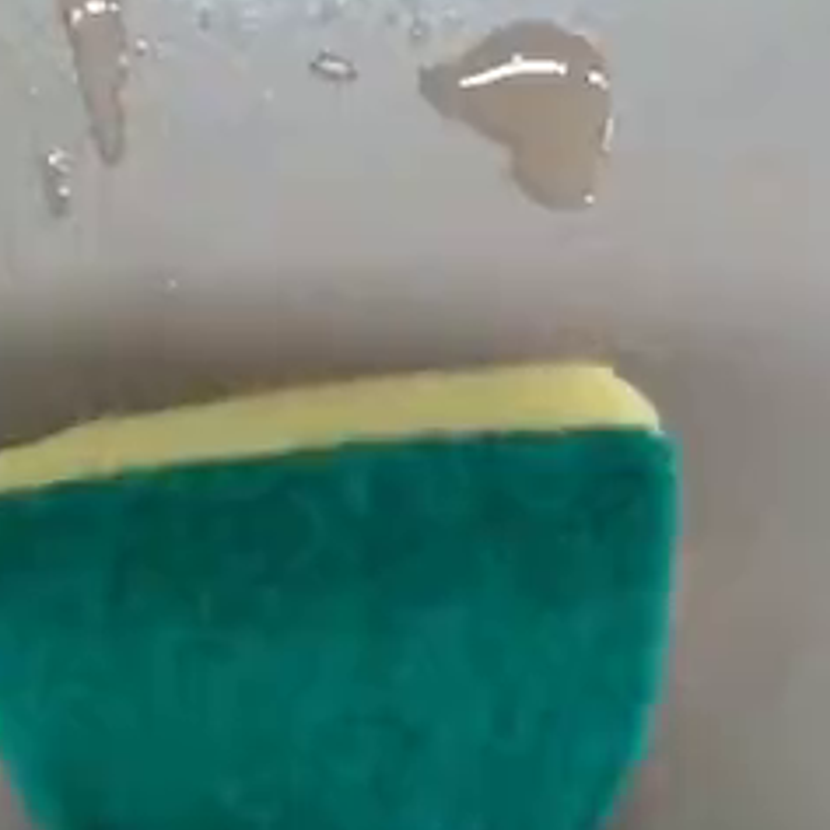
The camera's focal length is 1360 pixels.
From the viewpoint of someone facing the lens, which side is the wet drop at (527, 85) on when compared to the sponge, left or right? left
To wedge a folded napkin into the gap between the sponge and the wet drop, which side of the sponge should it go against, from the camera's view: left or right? right
